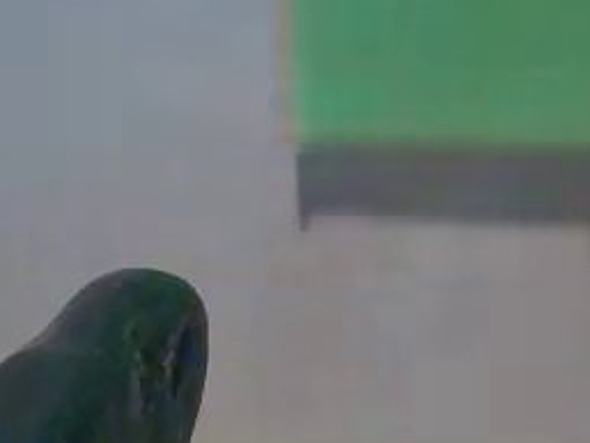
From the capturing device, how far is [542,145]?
0.36m

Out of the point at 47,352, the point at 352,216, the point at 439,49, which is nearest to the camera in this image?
the point at 47,352

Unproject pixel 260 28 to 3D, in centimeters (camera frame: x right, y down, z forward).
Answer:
(-1.2, -6.9, 34.5)

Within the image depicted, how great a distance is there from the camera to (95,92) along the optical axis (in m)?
0.37

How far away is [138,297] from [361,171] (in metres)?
0.29

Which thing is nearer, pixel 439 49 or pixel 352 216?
pixel 439 49

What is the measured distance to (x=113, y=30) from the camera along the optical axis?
13.79 inches

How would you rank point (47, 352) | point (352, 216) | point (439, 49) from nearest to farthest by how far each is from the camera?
point (47, 352) < point (439, 49) < point (352, 216)

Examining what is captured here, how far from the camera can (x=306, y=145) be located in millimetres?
376

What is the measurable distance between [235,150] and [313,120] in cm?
4.0

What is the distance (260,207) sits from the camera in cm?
39.8

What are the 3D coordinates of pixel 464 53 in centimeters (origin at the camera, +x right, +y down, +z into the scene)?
(6.2, -6.1, 33.8)

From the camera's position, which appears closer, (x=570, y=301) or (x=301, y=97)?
(x=301, y=97)

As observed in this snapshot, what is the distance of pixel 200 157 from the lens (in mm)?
383

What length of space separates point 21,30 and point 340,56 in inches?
4.52

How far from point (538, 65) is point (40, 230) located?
0.22 meters

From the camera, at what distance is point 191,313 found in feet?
0.32

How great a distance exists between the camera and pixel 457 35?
1.094 ft

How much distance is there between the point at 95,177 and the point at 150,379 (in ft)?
1.04

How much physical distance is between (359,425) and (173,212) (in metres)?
0.17

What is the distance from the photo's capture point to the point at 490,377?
0.47 m

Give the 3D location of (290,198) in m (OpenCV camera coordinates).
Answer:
(-0.001, -0.009, 0.395)

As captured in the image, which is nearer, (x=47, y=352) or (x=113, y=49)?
(x=47, y=352)
